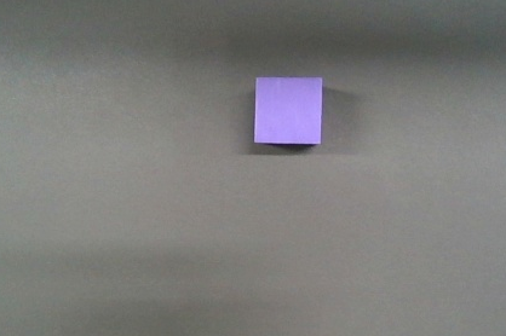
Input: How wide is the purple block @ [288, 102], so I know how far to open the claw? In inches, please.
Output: Roughly 2.4 in.
